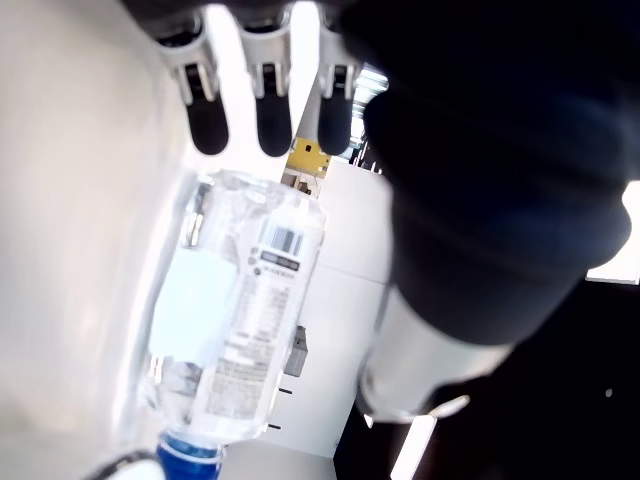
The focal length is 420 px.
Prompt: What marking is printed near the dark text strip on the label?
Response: A barcode

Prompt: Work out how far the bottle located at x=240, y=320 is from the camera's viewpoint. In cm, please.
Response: 14.6

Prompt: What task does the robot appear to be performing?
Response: The robot appears to be reaching to grasp a clear plastic bottle.

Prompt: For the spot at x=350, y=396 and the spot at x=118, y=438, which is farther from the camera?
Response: spot at x=350, y=396

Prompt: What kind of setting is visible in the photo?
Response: An indoor space with bright lights

